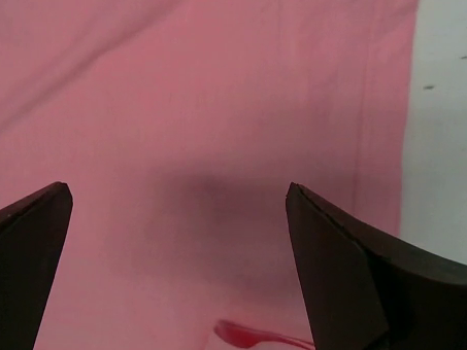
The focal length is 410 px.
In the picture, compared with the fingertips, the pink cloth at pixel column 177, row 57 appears higher.
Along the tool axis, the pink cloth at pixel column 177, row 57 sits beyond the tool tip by 0.105 meters.
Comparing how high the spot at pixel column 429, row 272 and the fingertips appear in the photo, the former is lower.
